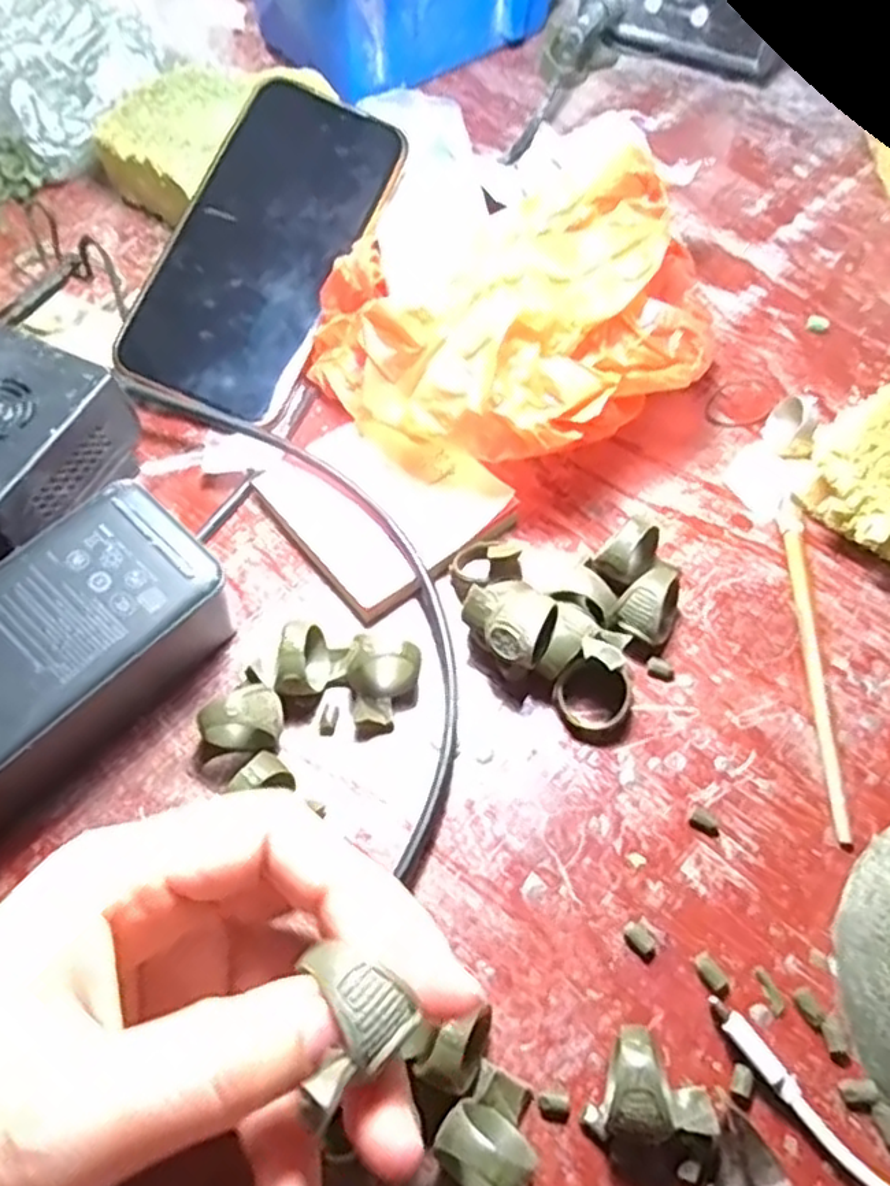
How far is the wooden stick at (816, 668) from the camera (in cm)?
30.0
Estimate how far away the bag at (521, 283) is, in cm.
34.4
